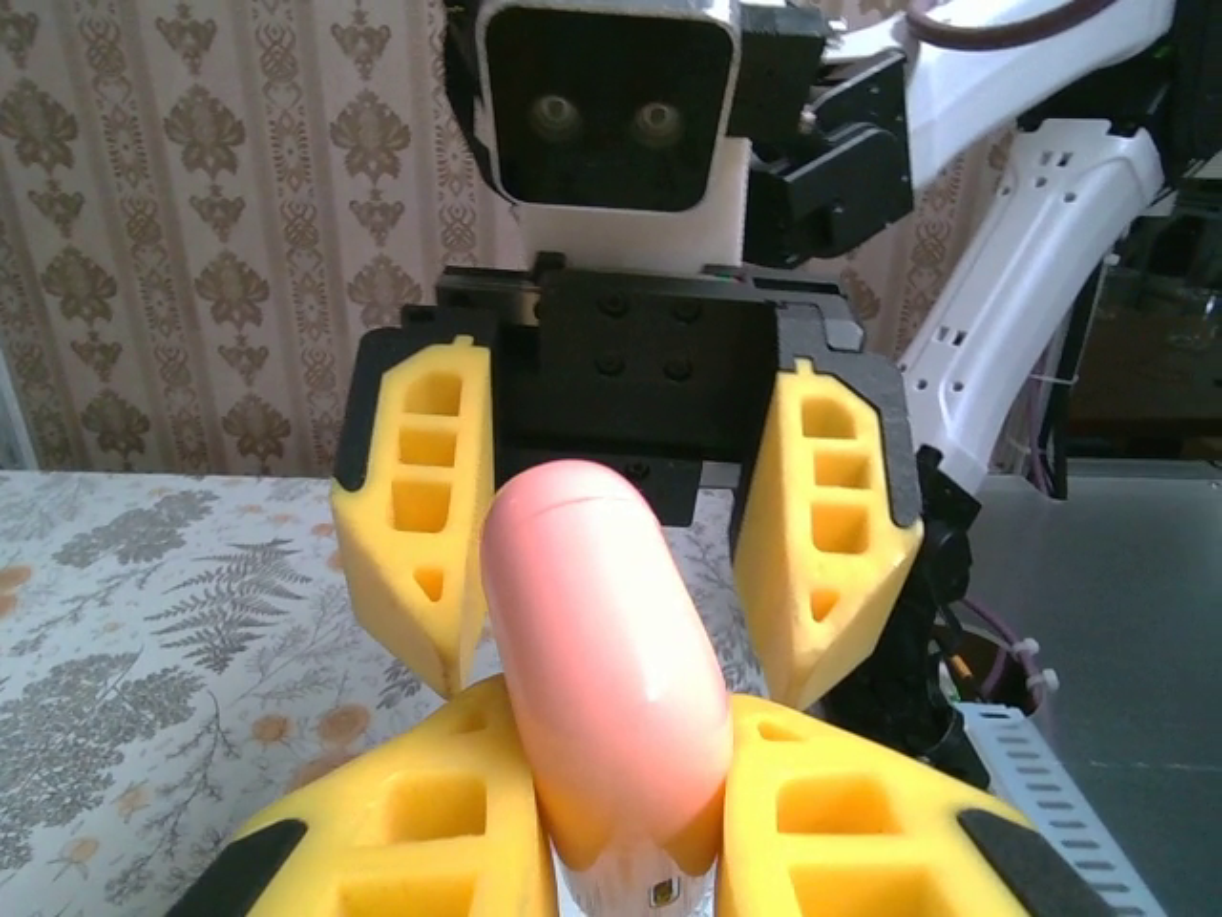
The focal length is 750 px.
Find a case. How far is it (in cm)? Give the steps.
Pixel: (611, 652)
Opposite edges: (516, 716), (717, 662)
Size in the image = sqrt((717 - 516)^2 + (716 - 662)^2) = 208 px
Physical size ≈ 2.0 cm
Distance from the camera = focal length * physical size / size in the image = 750 * 2.0 / 208 = 7.2 cm
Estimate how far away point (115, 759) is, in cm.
38.3
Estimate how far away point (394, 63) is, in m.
0.599
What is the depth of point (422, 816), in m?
0.071
